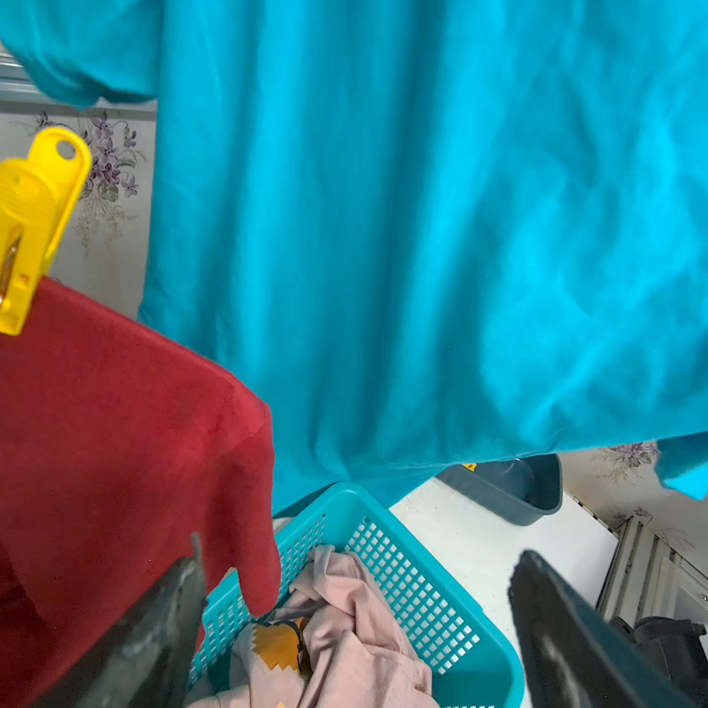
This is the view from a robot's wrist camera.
measured fingertip distance to the yellow clothespin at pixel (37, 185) = 11.8cm.
fingertip plane to the basket at pixel (466, 650) = 18.0cm.
the basket at pixel (466, 650) horizontal offset from tool tip = Right: 11.5cm.
the basket at pixel (466, 650) vertical misalignment, end effector frame = Down: 37.2cm.
